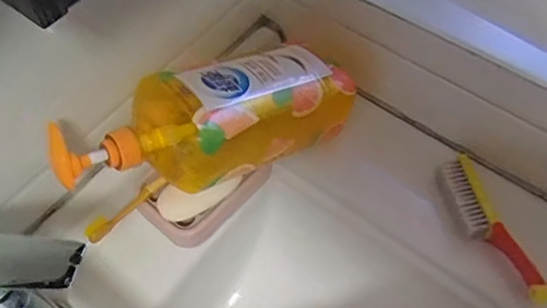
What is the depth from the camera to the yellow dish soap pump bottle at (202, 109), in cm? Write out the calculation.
Edges: (48, 158), (356, 92)
Real size parallel to the image plane ≈ 29.3 cm
Apparent size = √((356 − 48)² + (158 − 92)²) = 315 px
Focal length ≈ 550 px
Depth = focal length × real size ÷ apparent size = 550 × 29.3 ÷ 315 = 51.2 cm
